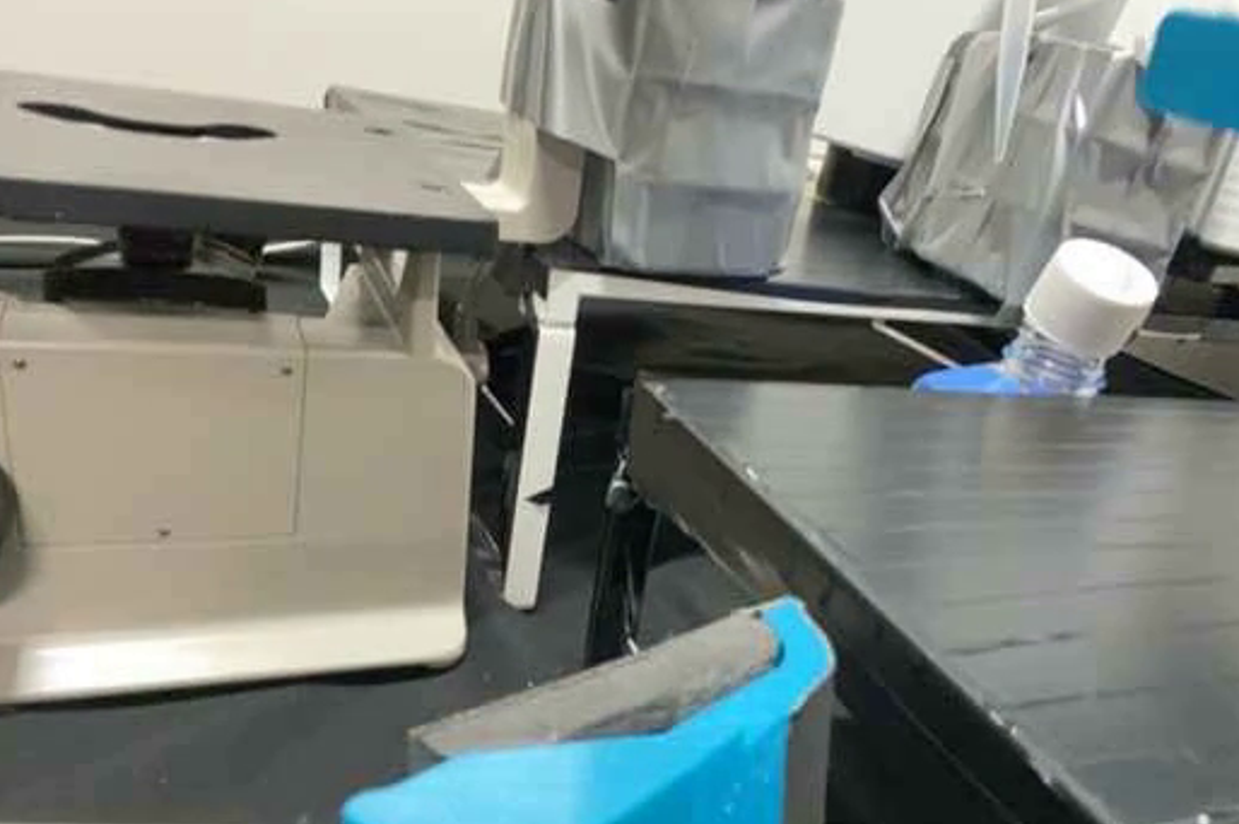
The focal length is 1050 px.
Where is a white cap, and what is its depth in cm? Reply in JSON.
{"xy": [1093, 295], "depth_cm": 36.5}
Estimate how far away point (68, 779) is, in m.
0.352
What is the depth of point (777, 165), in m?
0.419
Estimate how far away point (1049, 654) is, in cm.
19.3
